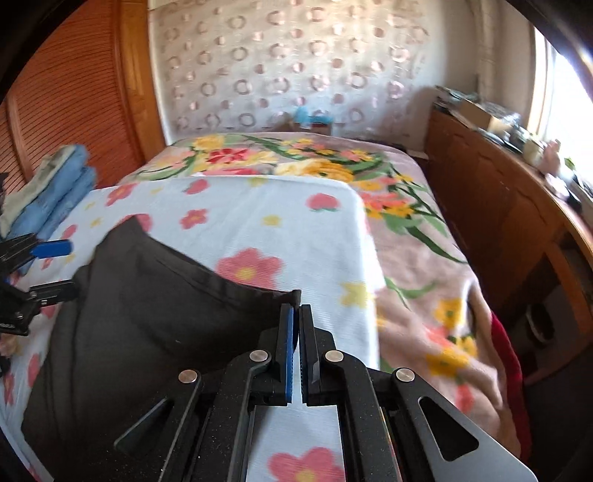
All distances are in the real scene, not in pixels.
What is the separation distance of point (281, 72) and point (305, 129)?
1.764 feet

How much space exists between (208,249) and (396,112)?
6.450ft

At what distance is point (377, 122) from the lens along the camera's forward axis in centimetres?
162.1

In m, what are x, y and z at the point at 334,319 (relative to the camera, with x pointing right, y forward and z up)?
(0.024, 0.144, -0.042)

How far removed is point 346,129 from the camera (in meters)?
1.707

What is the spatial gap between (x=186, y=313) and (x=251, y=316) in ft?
0.149

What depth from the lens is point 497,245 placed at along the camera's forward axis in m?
0.905

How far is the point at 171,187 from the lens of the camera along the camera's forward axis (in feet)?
0.870

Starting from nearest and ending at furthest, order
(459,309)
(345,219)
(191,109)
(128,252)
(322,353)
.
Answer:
(322,353)
(128,252)
(345,219)
(459,309)
(191,109)

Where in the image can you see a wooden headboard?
[74, 93]

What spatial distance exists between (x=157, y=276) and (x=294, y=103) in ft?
6.224

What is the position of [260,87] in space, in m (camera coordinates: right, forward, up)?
(-0.287, 1.529, 1.320)

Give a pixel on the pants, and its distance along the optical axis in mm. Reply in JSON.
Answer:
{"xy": [156, 319], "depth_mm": 137}

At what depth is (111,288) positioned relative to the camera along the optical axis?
0.139m

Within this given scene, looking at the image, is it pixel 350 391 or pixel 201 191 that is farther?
pixel 201 191

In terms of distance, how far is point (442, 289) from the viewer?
0.419 meters

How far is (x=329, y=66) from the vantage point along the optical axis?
135.9cm

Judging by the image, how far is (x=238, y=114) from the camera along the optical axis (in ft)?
5.597
